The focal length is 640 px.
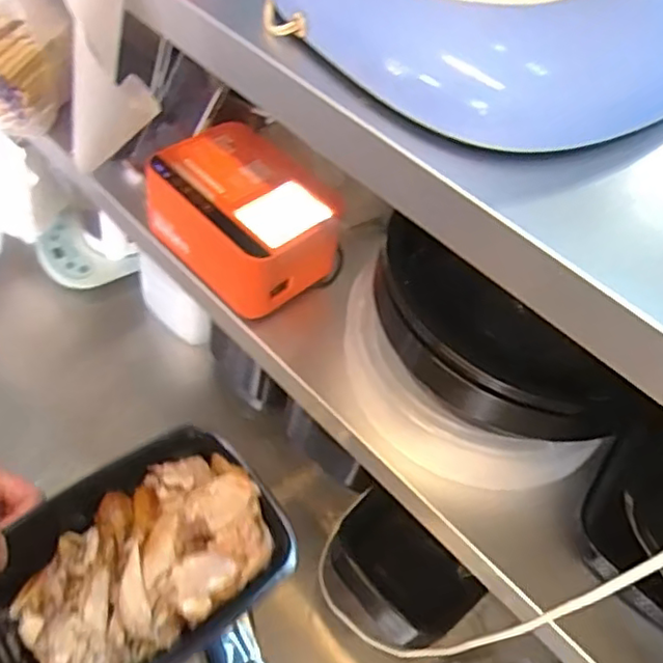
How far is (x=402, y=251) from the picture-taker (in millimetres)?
482

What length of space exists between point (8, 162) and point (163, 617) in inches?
24.06

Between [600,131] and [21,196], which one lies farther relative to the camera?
[21,196]

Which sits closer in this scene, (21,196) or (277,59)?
(277,59)

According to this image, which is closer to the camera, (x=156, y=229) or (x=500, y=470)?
(x=500, y=470)

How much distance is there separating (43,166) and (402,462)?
25.15 inches

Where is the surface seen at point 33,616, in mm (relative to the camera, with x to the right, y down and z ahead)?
(-211, 200, 460)

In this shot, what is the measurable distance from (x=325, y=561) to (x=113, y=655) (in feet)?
1.03

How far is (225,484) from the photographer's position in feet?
1.61

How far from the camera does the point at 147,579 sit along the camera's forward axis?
457mm

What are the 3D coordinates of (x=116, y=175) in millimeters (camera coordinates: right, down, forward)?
(-241, -174, 691)

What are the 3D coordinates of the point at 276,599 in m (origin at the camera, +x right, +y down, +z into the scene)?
(-0.065, 0.303, 0.764)

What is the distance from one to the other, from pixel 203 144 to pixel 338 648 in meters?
0.55

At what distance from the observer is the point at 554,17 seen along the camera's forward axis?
1.048ft

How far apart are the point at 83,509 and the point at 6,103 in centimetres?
42.3

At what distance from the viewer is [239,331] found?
58.9cm

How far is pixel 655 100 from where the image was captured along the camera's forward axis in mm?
346

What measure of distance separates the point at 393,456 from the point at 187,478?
0.17m

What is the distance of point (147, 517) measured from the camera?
483 mm

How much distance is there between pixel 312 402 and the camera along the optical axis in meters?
0.57

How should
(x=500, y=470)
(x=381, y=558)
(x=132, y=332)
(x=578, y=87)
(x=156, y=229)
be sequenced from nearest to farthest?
(x=578, y=87) → (x=500, y=470) → (x=156, y=229) → (x=381, y=558) → (x=132, y=332)

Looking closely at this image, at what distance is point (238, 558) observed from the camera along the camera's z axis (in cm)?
47.3

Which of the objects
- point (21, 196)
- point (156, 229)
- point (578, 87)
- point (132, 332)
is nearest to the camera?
point (578, 87)
